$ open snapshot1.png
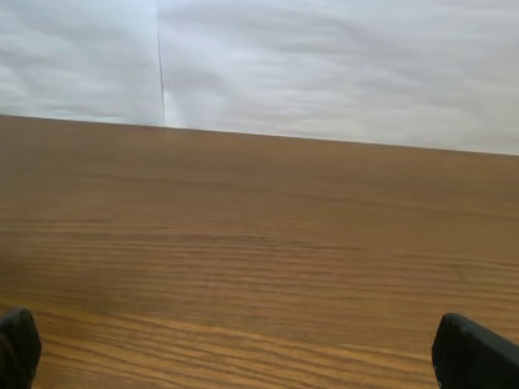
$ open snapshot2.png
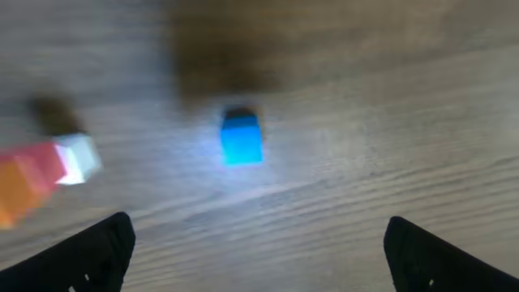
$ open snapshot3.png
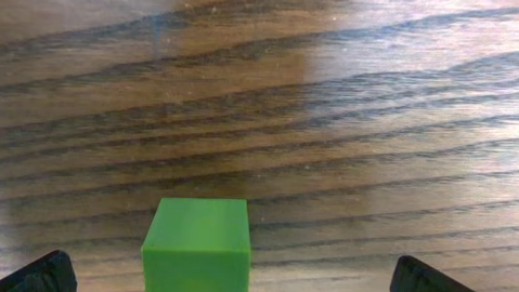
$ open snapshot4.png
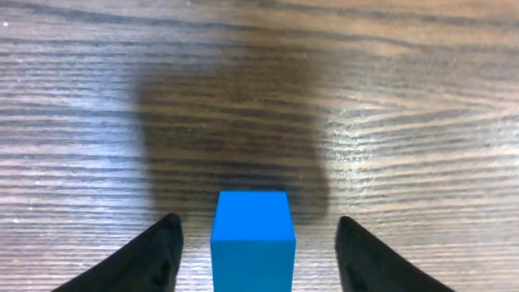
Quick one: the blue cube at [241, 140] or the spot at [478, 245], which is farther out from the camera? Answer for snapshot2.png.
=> The spot at [478, 245].
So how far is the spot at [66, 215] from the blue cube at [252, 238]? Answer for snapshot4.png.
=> 7.8 cm.
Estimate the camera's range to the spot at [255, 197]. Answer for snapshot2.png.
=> 21.6 cm.
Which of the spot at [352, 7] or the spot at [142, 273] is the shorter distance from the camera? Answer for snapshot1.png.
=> The spot at [142, 273].
